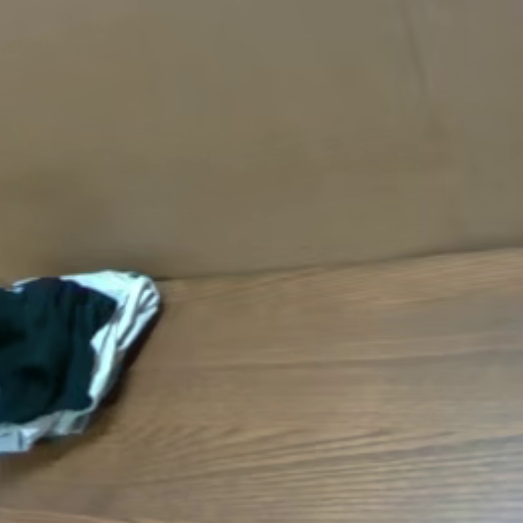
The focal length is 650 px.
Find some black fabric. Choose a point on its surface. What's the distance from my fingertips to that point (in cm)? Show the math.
Where the fingertips would meet: at (244, 454), depth ≈ 9.5 cm
Black fabric: at (26, 352), depth ≈ 84.5 cm
Forward = object depth − fingertip depth = 84.5 − 9.5 = 75.0 cm
Right of the fingertips ≈ -28.6 cm
Down from the fingertips ≈ 14.2 cm
Straight-line distance = √(forward² + right² + down²) = √(75.0² + (-28.6)² + 14.2²) = 81.5 cm
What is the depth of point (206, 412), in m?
0.834
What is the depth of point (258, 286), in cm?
96.6
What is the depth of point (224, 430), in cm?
80.4
